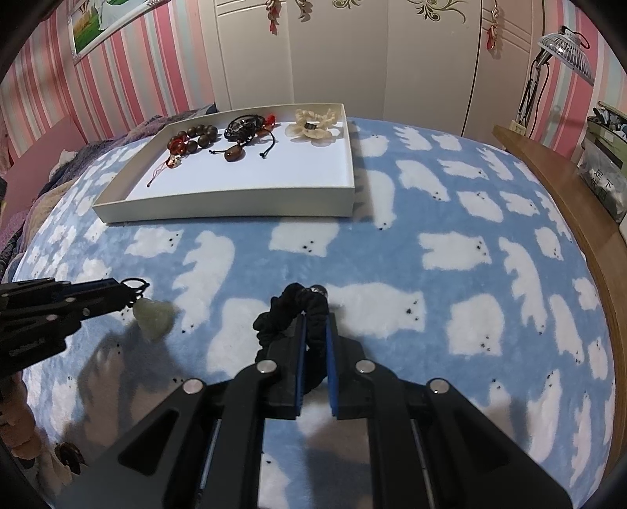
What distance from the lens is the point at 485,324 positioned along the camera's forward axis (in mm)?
146

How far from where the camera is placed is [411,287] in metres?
0.172

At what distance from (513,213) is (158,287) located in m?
0.389

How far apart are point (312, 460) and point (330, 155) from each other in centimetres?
30.8

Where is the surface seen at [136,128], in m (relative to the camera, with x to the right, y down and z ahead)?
(-1.183, -0.860, 1.114)

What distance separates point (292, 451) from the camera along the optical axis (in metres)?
0.108

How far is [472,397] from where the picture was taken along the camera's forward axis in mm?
116

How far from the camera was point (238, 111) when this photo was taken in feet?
1.118

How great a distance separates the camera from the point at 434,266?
0.593ft

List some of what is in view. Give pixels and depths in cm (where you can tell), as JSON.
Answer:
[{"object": "black scrunchie", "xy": [282, 313], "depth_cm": 11.9}, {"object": "shallow white tray", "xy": [235, 204], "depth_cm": 20.9}, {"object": "pale green jade pendant", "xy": [155, 319], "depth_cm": 15.0}, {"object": "small metal bead", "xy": [318, 291]}]

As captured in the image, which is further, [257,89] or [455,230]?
[257,89]

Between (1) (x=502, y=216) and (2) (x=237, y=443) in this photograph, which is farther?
(1) (x=502, y=216)

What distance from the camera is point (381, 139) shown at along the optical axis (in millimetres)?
310

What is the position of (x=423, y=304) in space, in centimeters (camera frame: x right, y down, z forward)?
(8.1, 3.5, 16.3)

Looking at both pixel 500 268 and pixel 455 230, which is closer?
pixel 500 268

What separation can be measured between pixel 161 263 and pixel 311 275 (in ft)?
0.466

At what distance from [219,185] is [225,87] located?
0.983m

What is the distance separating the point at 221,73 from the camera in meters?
0.806
